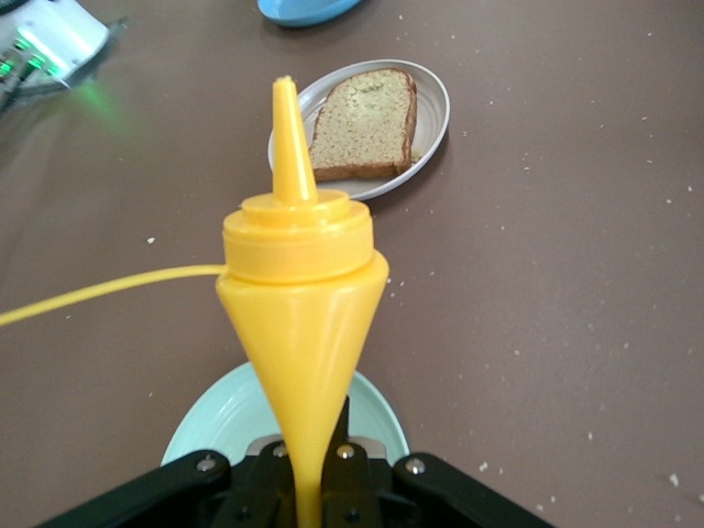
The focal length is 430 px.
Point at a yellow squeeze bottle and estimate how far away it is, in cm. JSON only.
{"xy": [301, 283], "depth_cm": 10.3}
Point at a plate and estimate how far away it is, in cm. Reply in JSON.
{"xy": [433, 99], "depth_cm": 43.8}
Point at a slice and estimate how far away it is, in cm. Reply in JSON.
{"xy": [365, 123], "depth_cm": 44.3}
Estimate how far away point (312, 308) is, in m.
0.102
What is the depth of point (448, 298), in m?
0.344
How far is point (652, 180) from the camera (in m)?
0.337
